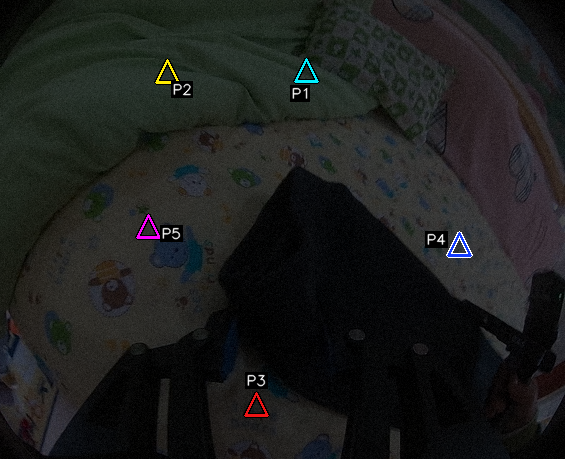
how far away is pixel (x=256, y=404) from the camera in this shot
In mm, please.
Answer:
Approximately 99 mm.
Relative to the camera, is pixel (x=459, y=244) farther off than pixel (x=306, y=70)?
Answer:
Yep.
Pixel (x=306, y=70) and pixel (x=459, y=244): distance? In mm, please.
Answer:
Approximately 430 mm.
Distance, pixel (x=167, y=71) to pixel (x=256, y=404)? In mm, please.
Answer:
Approximately 257 mm.
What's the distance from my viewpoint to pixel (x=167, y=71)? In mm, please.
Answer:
Approximately 130 mm.
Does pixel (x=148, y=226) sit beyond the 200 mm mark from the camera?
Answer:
Nope.
